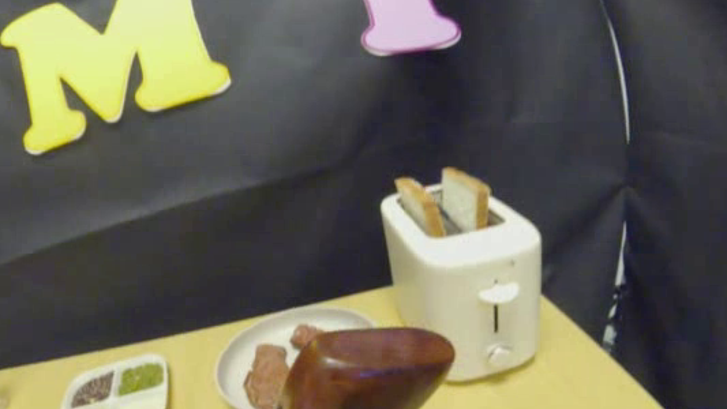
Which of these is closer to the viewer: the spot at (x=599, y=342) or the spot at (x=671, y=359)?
That would be the spot at (x=671, y=359).
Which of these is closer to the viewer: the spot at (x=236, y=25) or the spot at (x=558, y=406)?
That would be the spot at (x=558, y=406).
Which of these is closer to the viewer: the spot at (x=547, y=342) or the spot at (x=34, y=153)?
That would be the spot at (x=547, y=342).
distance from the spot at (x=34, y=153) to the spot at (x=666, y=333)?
The distance is about 125.7 centimeters.
